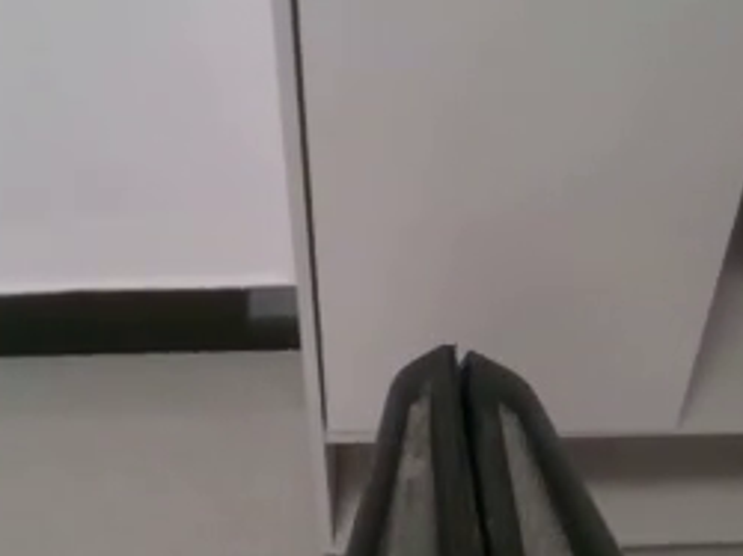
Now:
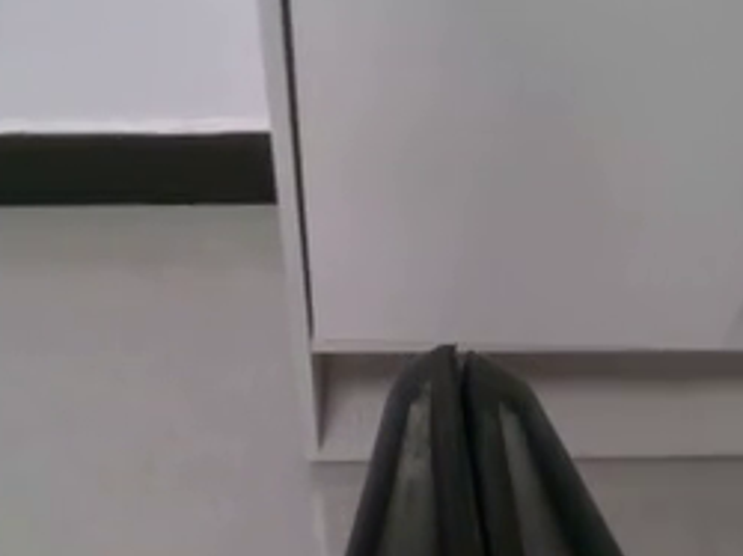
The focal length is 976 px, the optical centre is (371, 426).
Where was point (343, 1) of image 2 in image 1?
[344, 144]
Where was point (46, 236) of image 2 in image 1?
[93, 379]
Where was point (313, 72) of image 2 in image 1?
[323, 200]
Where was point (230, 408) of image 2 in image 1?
[253, 515]
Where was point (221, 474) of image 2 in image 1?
out of view
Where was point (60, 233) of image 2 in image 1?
[106, 376]
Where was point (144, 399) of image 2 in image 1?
[177, 509]
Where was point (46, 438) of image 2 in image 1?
[90, 543]
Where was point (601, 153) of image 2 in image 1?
[552, 259]
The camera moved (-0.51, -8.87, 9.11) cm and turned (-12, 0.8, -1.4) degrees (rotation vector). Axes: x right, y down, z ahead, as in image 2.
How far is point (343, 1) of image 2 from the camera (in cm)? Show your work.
Match in image 1: (344, 144)
Lens distortion: small
Corrected for the turn = (344, 144) rotated by (12, -0.8, 1.4) degrees = (337, -96)
Shift in y = -96 - 1 = -97 px
Pixels from centre = -96 - 426 = -522 px
Depth = (focal length × move down - pixels from centre × move ahead) / shift = (976 × (-8.87) - (-522) × 9.11) / (-97) = (-8657.12 - (-4755.42)) / (-97) = -3901.7 / (-97) = 40.2 cm
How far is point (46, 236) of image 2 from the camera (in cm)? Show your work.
Match in image 1: (93, 379)
Lens distortion: small
Corrected for the turn = (93, 379) rotated by (12, -0.8, 1.4) degrees = (72, 161)
Shift in y = 161 - 236 = -75 px
Pixels from centre = 161 - 426 = -265 px
Depth = (focal length × move down - pixels from centre × move ahead) / shift = (976 × (-8.87) - (-265) × 9.11) / (-75) = (-8657.12 - (-2414.15)) / (-75) = -6242.97 / (-75) = 83.2 cm
